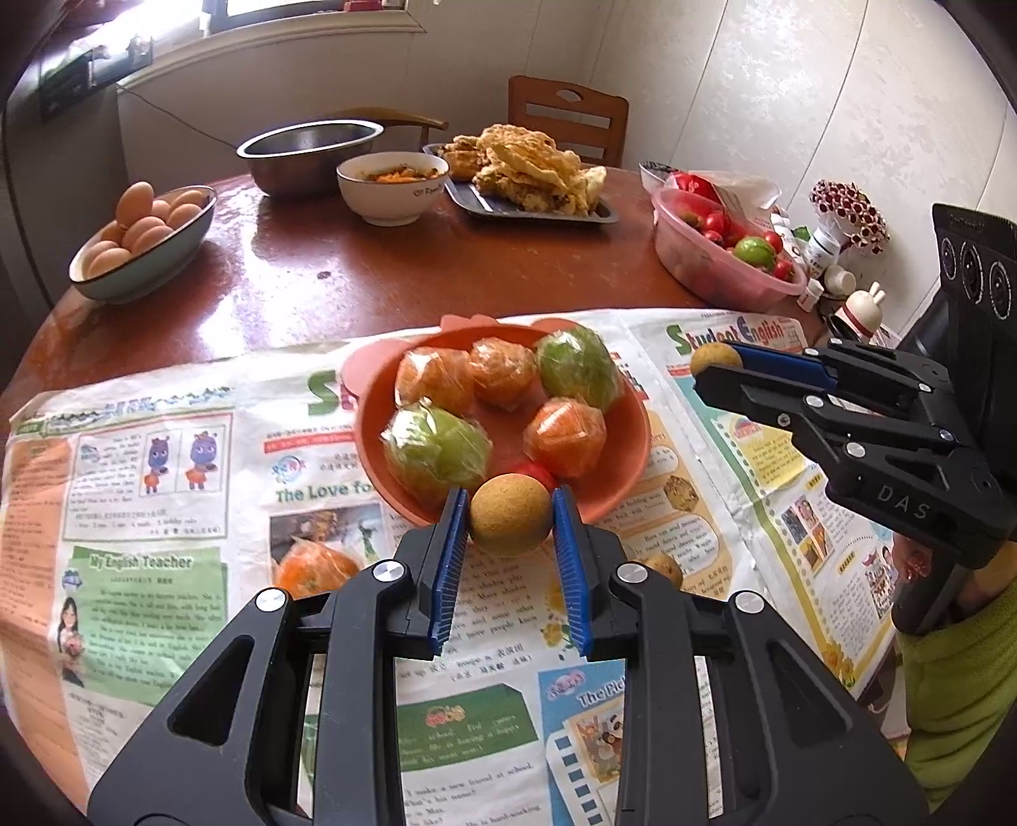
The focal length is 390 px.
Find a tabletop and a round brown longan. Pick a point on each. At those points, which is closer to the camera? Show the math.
Tabletop: at (382, 280), depth ≈ 29.4 cm
Round brown longan: at (510, 516), depth ≈ 11.1 cm
Depths: 11.1 < 29.4
Answer: round brown longan
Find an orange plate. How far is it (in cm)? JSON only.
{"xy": [627, 458], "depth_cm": 20.4}
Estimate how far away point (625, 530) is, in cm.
19.8
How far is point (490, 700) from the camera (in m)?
0.134
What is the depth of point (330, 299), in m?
0.269
